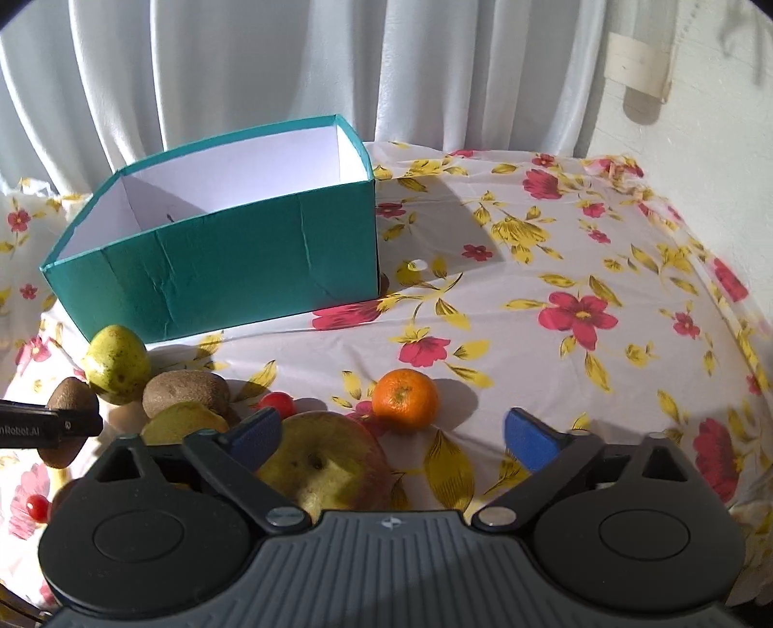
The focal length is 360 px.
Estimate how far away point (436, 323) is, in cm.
28.9
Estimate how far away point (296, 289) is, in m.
0.275
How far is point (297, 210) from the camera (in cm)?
22.7
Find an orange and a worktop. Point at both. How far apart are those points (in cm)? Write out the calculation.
Orange: pixel (406, 399), depth: about 20.4 cm
Worktop: pixel (556, 271), depth: about 33.8 cm
Difference in the image plane: about 18.7 cm
Depth difference = 33.8 - 20.4 = 13.4 cm
Distance = sqrt(difference in the image plane^2 + depth difference^2) = sqrt(18.7^2 + 13.4^2) = 23.0 cm
